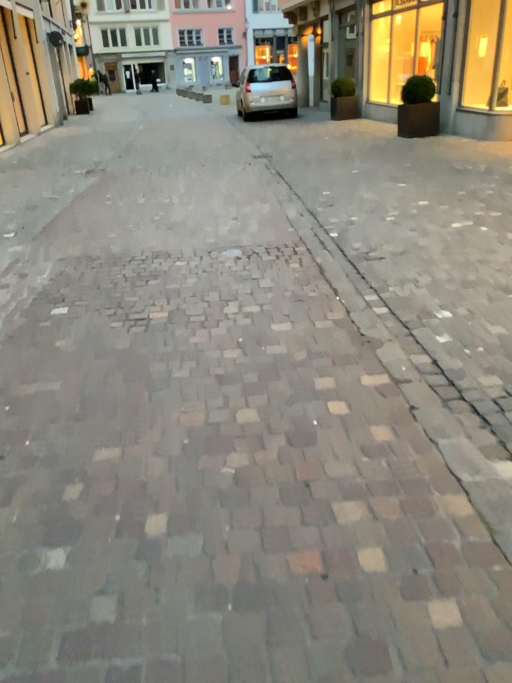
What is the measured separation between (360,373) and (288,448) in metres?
0.68

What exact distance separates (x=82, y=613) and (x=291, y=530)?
0.64 meters

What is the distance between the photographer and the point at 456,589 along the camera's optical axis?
1539 millimetres

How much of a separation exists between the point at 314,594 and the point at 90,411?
1.34 m

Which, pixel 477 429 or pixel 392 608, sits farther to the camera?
pixel 477 429

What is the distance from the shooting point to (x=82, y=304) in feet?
12.2

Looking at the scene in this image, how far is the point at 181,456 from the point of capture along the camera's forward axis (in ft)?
7.02

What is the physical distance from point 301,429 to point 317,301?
1430 mm

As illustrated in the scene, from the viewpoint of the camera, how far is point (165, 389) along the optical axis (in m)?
2.61

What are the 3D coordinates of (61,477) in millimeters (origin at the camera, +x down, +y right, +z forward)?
(524, -707, 2061)

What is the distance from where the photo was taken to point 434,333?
3.04 m

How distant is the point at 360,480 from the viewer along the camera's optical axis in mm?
1970

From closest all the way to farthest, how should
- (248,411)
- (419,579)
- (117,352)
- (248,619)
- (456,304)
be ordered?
(248,619), (419,579), (248,411), (117,352), (456,304)

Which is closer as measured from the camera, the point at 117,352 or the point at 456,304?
the point at 117,352

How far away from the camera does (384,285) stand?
376cm

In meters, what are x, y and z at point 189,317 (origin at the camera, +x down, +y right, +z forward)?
(-0.10, -0.39, 3.39)

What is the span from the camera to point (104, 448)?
2211mm

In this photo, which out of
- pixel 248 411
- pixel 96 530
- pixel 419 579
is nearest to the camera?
pixel 419 579

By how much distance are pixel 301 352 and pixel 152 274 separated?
67.3 inches

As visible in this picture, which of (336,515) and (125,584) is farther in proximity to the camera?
(336,515)

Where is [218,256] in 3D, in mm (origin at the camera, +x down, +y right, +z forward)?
(-624, -290, 4523)

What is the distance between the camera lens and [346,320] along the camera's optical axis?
3270mm

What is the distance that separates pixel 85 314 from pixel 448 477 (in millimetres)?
2411
